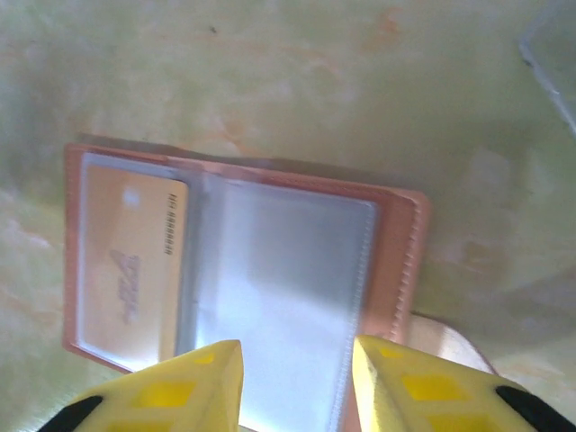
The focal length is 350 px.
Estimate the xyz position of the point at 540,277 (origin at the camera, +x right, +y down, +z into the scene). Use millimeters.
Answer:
(75, 18, 104)

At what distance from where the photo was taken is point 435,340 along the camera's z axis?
0.117 m

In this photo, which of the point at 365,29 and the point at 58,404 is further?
the point at 58,404

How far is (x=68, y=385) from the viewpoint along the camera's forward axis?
189mm

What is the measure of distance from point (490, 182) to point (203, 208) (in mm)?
102

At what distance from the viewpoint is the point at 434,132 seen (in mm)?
111

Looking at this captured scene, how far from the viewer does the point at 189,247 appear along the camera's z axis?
147mm

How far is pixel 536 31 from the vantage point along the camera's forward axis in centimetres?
9.8

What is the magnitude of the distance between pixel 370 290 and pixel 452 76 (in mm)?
74

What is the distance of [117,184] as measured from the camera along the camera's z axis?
160 millimetres

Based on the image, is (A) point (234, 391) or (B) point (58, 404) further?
(B) point (58, 404)

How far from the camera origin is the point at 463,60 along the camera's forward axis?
0.106m

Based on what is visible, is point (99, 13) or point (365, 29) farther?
point (99, 13)

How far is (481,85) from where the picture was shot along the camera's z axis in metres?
0.105

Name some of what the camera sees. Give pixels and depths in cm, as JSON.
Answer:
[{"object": "card holder", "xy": [396, 262], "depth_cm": 11.9}]

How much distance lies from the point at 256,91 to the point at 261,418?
0.131 m

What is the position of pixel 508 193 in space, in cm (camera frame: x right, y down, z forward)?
(6.6, -0.7, 10.5)

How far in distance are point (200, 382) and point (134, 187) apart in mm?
112
